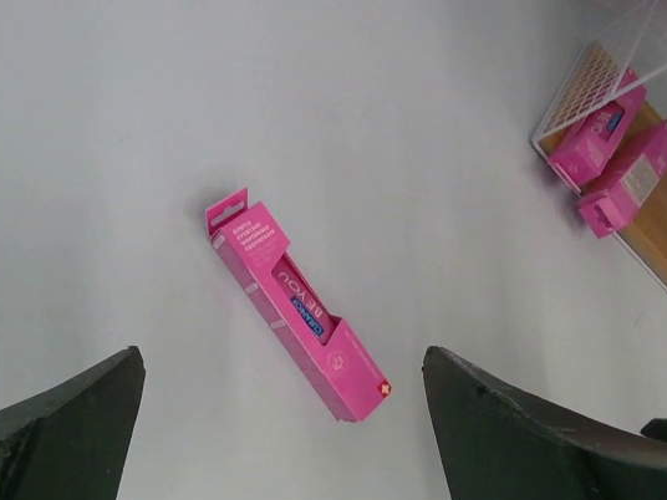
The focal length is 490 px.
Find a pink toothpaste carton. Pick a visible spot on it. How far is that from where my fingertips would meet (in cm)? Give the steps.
Where the fingertips would meet: at (280, 360), depth: about 14.9 cm
Pink toothpaste carton: at (590, 142), depth: about 46.0 cm
Forward = object depth - fingertip depth = 46.0 - 14.9 = 31.1 cm
Right of the fingertips: about 29.2 cm
Down from the fingertips: about -17.1 cm
Straight-line distance = sqrt(forward^2 + right^2 + down^2) = sqrt(31.1^2 + 29.2^2 + (-17.1)^2) = 46.0 cm
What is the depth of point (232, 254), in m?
0.320
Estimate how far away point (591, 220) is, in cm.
47.3
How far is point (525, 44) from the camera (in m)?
0.525
